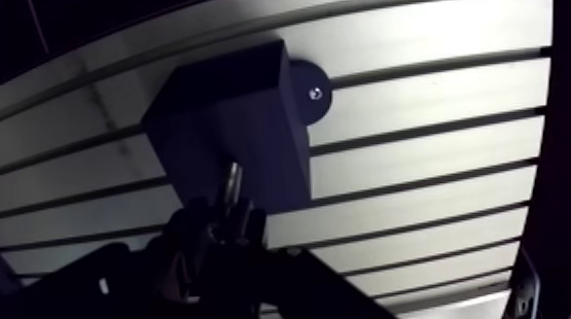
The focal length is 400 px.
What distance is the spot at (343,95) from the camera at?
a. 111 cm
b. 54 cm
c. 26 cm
c
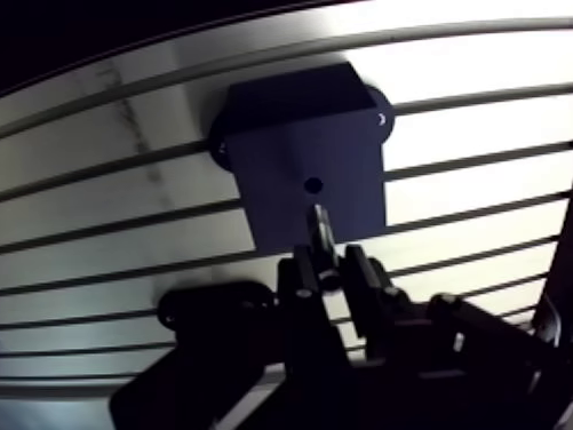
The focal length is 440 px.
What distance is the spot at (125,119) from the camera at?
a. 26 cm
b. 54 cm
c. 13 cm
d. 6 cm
a
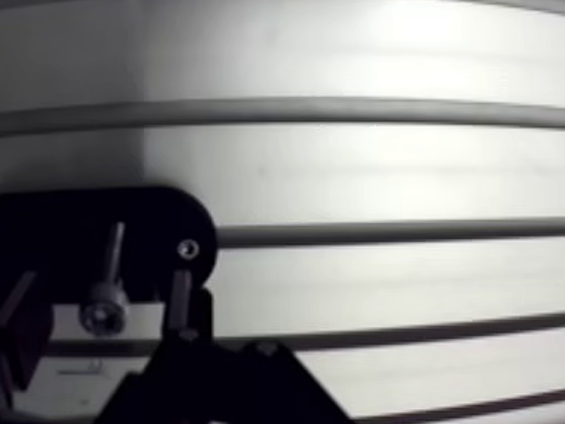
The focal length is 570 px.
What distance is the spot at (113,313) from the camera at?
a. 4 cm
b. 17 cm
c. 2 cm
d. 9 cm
b
